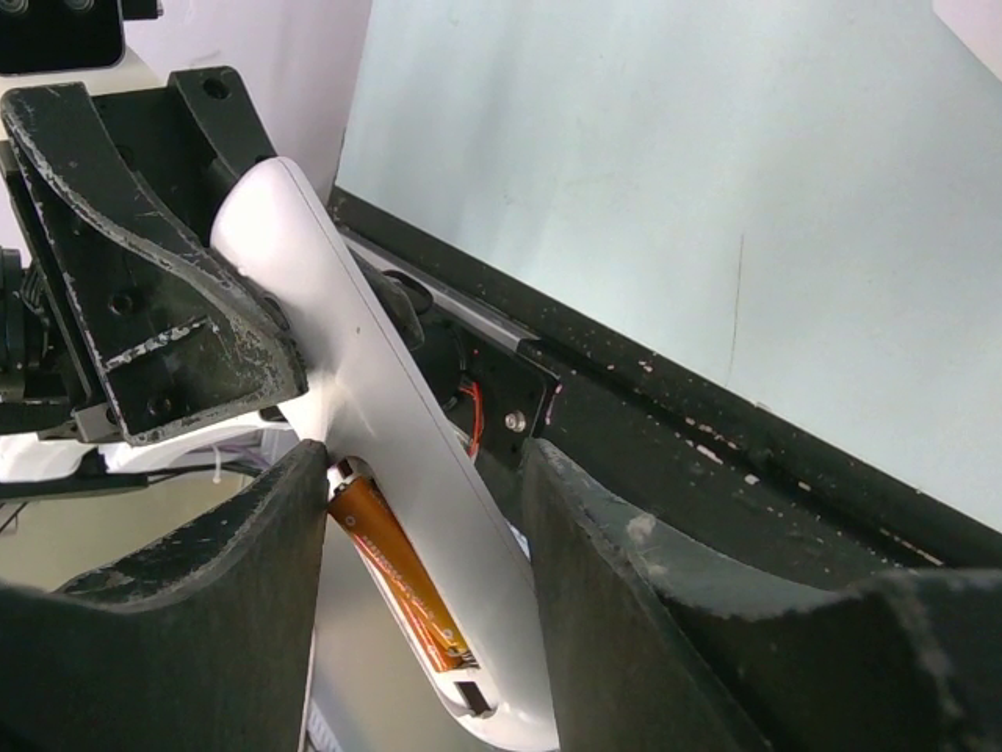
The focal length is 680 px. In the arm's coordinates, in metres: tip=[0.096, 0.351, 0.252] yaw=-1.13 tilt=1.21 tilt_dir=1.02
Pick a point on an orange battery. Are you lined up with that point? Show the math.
Orange battery: at (360, 509)
Spot straight below the gripper: (890, 423)
Error right in the picture ≈ -0.002 m
Error up in the picture ≈ -0.011 m
Picture right, in the arm's axes = (cos(yaw), sin(yaw)) = (cos(-1.13), sin(-1.13)) = (0.427, -0.904)
Picture up, in the arm's axes = (-sin(yaw), cos(yaw)) = (0.904, 0.427)
Move = error right × picture right + error up × picture up = -0.002 × (0.427, -0.904) + (-0.011) × (0.904, 0.427) = (-0.011, -0.003) m
New position = tip + move = (0.096, 0.351) + (-0.011, -0.003) = (0.085, 0.348) m
Length of the move = √((-0.011)² + (-0.003)²) = 0.011 m
Lined up (within 0.02 m)? 0.011 < 0.02, so yes
